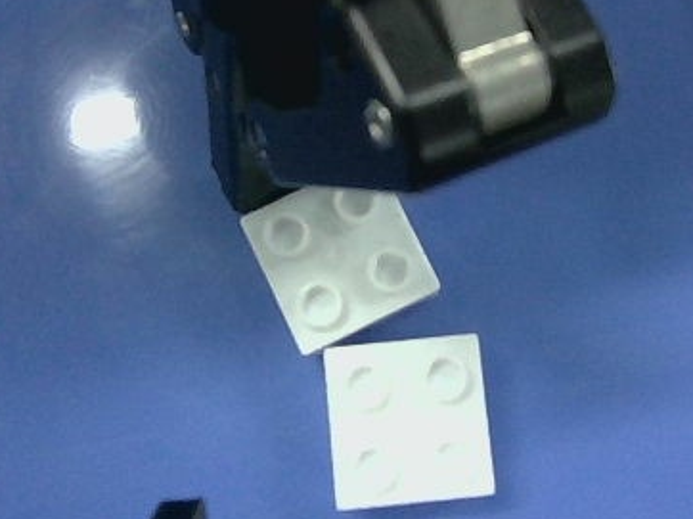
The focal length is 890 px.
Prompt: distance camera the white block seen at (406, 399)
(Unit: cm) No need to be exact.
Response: 18 centimetres

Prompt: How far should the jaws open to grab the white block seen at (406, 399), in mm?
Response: 31 millimetres

